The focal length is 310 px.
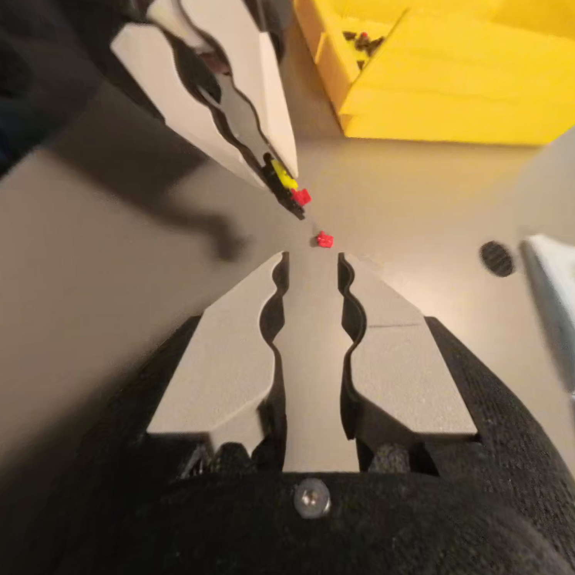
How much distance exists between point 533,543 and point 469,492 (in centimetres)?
1.0

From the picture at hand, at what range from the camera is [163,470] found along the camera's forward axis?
6.1 centimetres

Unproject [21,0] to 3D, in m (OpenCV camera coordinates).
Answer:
(-0.167, -0.183, 0.213)

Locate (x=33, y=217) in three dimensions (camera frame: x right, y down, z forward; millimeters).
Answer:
(-137, -39, 184)

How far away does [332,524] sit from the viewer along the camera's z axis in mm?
47

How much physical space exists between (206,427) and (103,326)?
0.127m

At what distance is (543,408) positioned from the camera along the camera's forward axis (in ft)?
0.642

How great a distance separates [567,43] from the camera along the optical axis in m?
0.200

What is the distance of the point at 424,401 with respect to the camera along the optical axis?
67 mm

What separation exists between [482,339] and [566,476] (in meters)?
0.181

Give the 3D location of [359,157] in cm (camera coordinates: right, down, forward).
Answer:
(6.5, -11.1, 25.9)

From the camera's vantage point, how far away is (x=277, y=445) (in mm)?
160

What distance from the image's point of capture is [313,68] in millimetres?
294

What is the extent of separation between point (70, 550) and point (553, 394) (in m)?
0.269

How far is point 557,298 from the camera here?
0.727 ft

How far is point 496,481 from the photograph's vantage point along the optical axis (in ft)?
0.173

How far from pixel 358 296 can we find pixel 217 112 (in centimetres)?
12.5

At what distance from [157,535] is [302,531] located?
2.1 cm
